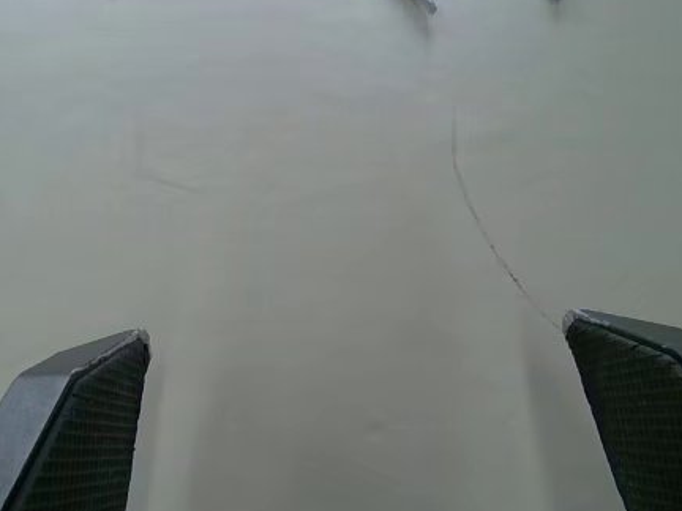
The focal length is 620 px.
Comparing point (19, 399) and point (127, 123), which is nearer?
point (19, 399)

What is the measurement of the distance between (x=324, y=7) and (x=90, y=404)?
11.5 centimetres

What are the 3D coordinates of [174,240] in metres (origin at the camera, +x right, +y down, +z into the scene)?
(-0.035, -0.003, 0.128)

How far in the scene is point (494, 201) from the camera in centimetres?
13.4

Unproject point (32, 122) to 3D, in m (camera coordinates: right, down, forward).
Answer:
(-0.070, -0.030, 0.138)

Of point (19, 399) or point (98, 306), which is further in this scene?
point (98, 306)

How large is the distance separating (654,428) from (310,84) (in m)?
0.10

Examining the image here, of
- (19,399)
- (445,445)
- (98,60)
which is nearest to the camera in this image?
(19,399)

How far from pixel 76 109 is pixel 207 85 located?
0.03m

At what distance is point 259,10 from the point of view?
152 millimetres

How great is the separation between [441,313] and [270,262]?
0.116 ft

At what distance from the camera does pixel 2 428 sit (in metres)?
0.06

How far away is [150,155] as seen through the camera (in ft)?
0.45

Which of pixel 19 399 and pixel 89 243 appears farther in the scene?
pixel 89 243

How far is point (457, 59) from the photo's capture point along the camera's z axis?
0.15 meters

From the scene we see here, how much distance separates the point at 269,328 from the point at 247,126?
0.156 feet

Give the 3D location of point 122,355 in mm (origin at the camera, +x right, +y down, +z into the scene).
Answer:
(-31, 14, 85)

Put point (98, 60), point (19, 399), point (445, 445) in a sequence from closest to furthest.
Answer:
point (19, 399)
point (445, 445)
point (98, 60)

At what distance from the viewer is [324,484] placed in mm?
109

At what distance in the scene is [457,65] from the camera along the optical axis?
0.487 feet

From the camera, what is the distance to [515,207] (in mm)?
134

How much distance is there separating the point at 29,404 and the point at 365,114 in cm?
9.8

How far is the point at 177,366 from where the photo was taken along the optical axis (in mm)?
117
